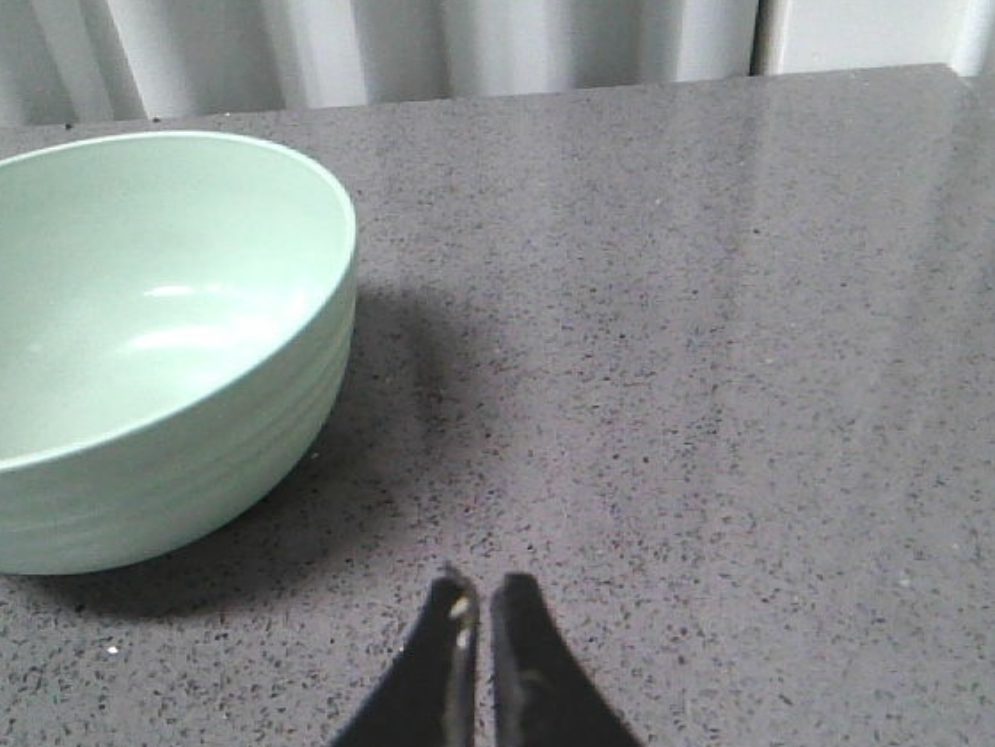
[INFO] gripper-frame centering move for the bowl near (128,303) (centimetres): 15.1 left, then 2.5 down
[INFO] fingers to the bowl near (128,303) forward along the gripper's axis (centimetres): 28.0
